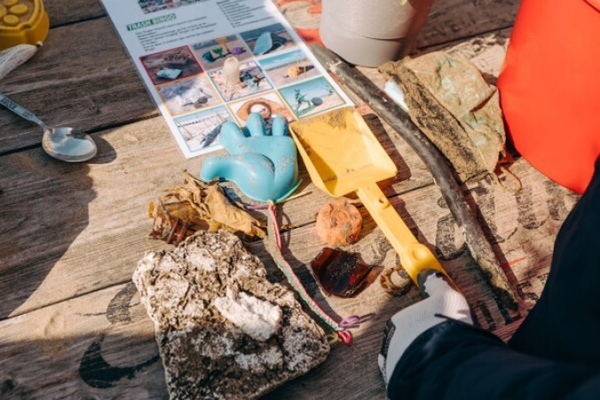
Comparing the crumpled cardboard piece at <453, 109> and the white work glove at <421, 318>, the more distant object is the crumpled cardboard piece.
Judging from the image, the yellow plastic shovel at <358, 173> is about 217 millimeters long.
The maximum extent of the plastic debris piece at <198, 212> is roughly 115 millimeters.
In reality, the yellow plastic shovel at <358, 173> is 72 millimeters wide.
